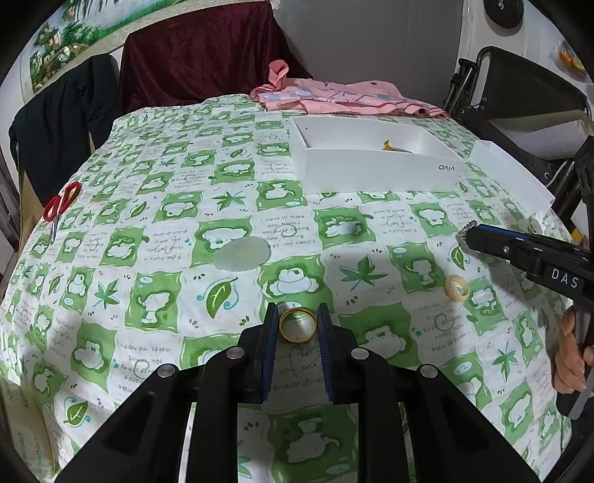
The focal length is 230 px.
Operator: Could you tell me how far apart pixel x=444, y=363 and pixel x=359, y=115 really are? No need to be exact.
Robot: It comes to 17 in.
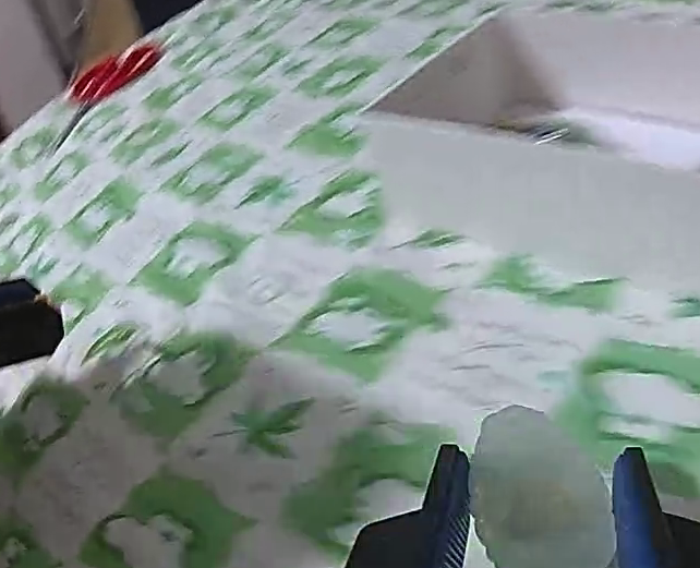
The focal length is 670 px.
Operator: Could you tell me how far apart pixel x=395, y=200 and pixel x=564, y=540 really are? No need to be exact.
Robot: It comes to 6 in.
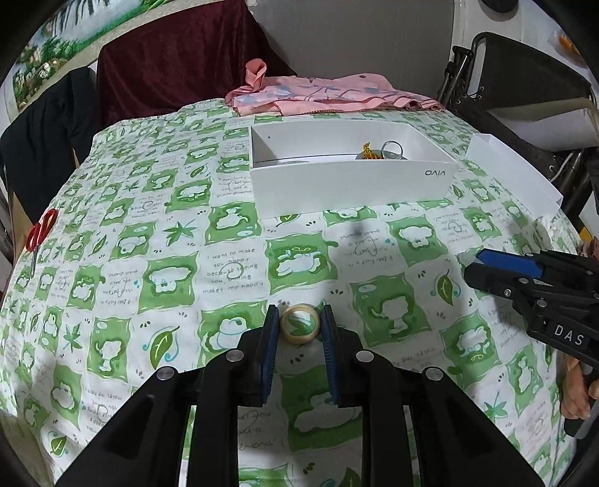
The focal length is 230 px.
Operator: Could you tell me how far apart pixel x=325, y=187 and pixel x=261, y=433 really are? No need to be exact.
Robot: It comes to 6 in.
